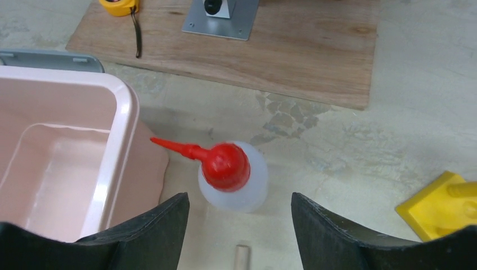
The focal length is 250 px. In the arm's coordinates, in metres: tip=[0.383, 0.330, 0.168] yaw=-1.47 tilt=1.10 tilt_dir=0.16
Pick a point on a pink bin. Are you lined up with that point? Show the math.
Pink bin: pixel (83, 164)
Where the gripper would land if it went straight down: (246, 206)
Offset right in the image ≈ -0.222 m
Offset up in the image ≈ 0.064 m
Image right, in the arm's axes = (cos(yaw), sin(yaw)) = (cos(-1.47), sin(-1.47)) = (0.101, -0.995)
Image up, in the arm's axes = (-sin(yaw), cos(yaw)) = (0.995, 0.101)
Move = offset right × image right + offset up × image up = -0.222 × (0.101, -0.995) + 0.064 × (0.995, 0.101) = (0.041, 0.227) m
Target = tip + move = (0.383, 0.330) + (0.041, 0.227) = (0.424, 0.557) m
Distance to move = √(0.041² + 0.227²) = 0.231 m
Lined up (within 0.02 m)? 0.231 ≥ 0.02, so no
